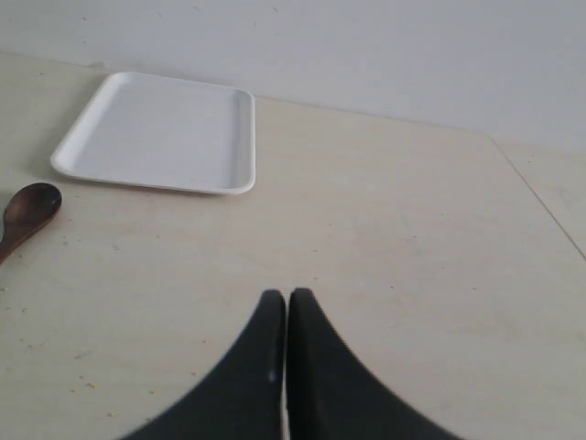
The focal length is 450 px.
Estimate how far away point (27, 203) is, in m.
0.38
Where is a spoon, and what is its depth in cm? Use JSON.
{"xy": [33, 206], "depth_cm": 37.4}
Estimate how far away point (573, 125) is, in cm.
69.5
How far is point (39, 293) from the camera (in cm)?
32.1
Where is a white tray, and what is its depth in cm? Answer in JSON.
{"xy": [157, 132], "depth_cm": 52.7}
